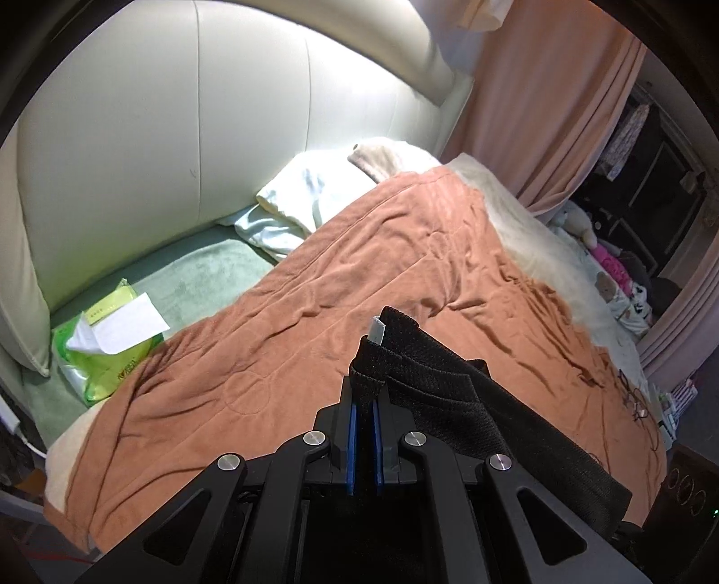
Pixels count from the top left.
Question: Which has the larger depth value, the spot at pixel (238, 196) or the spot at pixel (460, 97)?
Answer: The spot at pixel (460, 97) is more distant.

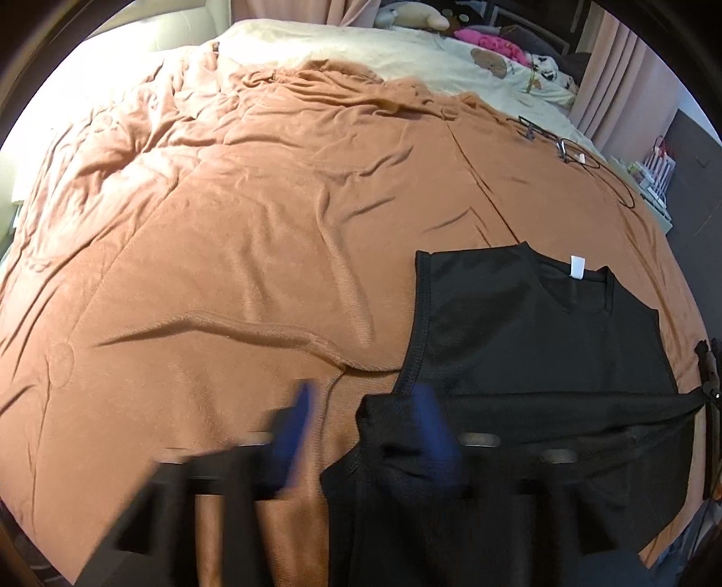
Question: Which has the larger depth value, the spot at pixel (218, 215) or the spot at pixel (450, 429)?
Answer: The spot at pixel (218, 215) is more distant.

